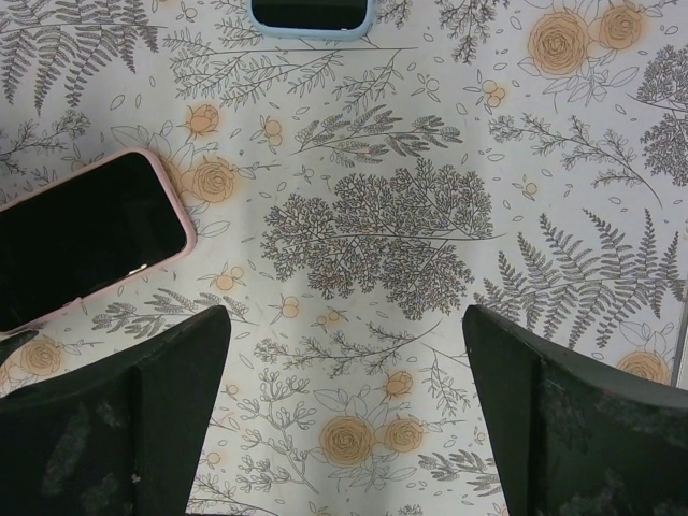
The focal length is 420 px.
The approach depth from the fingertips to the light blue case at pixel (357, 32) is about 8 inches.
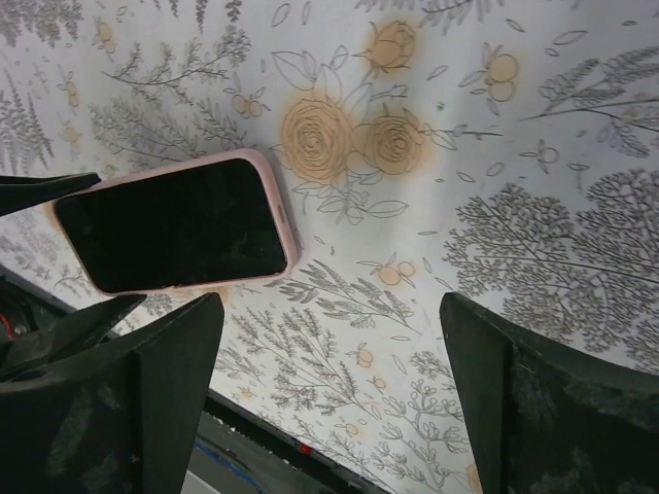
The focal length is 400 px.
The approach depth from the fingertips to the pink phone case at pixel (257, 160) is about 3 inches.
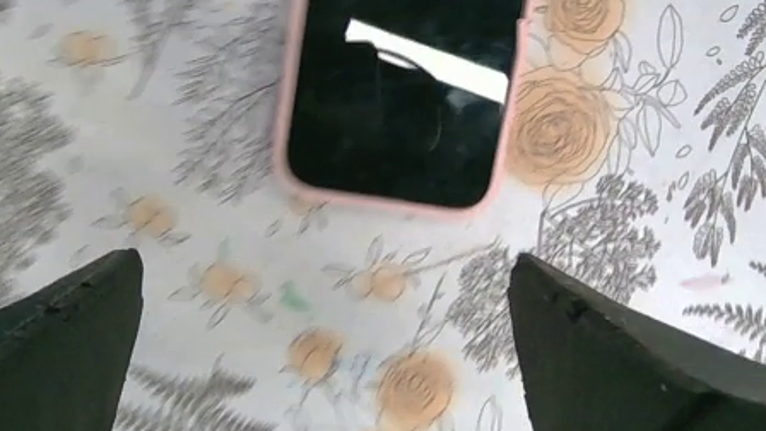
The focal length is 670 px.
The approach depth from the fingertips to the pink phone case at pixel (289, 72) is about 3 inches.
